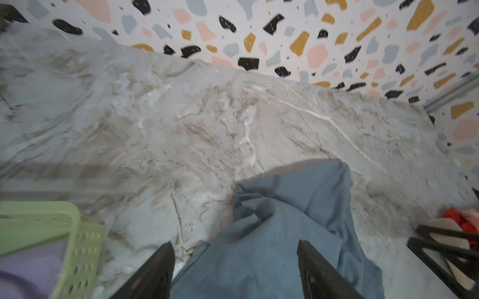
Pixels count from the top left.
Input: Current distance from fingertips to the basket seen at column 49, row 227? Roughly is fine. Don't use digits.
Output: twenty-seven centimetres
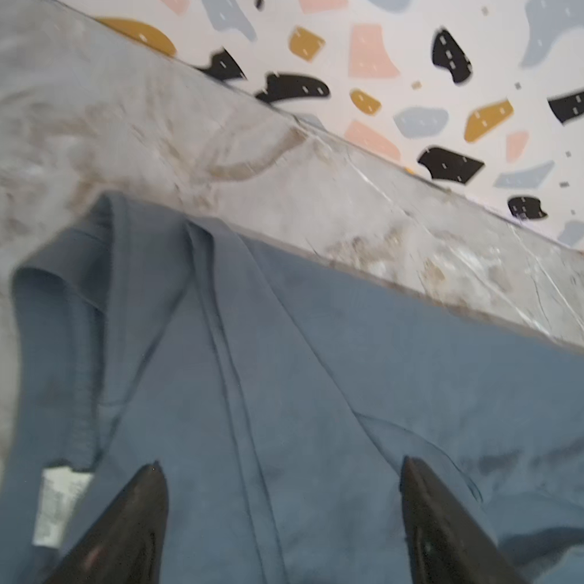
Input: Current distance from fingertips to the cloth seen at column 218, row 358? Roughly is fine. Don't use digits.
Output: twelve centimetres
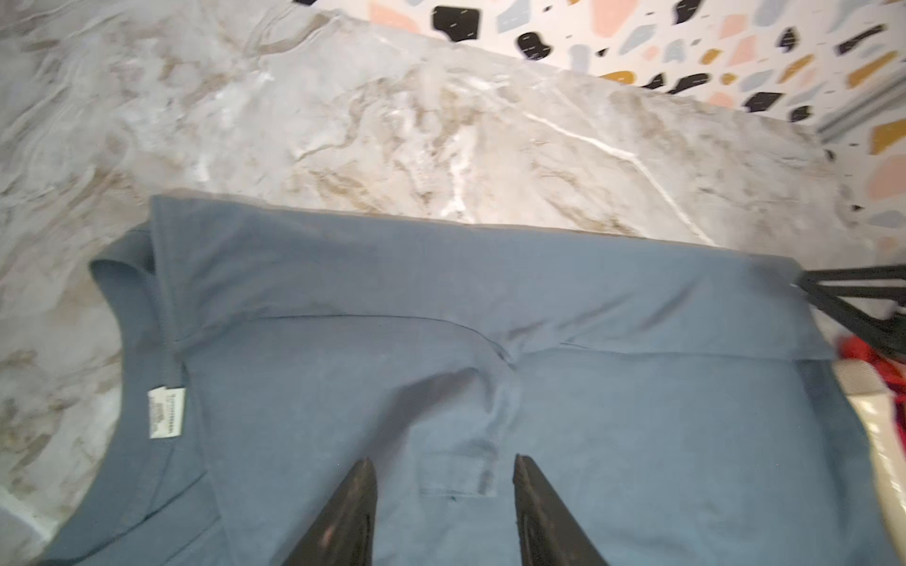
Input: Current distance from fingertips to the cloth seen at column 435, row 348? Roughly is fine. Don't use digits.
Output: sixteen centimetres
